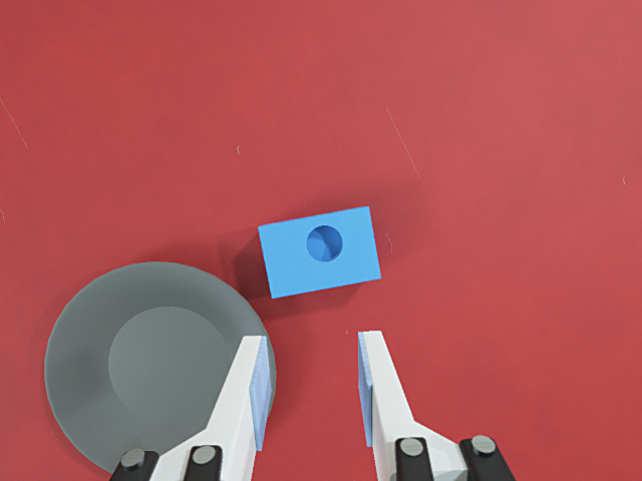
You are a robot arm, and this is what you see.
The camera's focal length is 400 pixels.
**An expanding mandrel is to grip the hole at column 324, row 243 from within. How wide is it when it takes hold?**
approx. 0.023 metres

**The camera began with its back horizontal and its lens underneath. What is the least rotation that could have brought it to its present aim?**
approx. 5 deg

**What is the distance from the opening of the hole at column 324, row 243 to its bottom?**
approx. 0.012 metres

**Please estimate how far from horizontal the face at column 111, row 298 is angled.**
approx. 28 deg

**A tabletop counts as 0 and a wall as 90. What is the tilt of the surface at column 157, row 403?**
approx. 0 deg

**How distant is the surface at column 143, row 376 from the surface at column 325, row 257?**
approx. 0.154 metres

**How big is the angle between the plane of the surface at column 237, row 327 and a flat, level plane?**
approx. 28 deg

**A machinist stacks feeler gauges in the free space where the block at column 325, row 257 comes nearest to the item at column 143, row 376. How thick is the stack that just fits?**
approx. 0.017 metres

